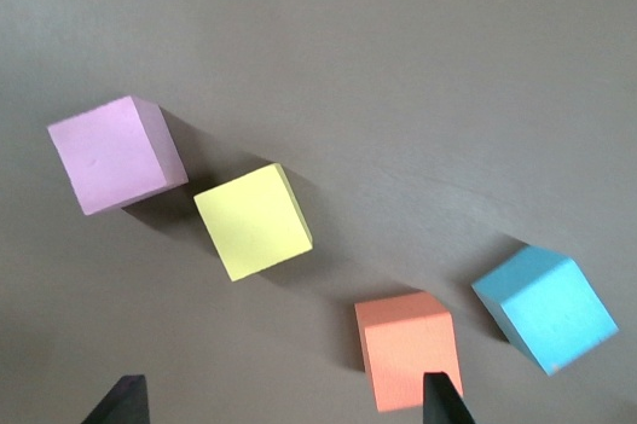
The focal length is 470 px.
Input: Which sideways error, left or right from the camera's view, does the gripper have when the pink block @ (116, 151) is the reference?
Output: right
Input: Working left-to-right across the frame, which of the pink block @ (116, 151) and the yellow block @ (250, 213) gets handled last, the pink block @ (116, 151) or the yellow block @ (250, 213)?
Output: the yellow block
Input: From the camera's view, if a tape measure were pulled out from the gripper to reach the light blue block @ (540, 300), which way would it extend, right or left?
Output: right
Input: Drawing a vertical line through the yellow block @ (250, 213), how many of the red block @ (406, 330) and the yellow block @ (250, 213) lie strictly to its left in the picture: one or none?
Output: none
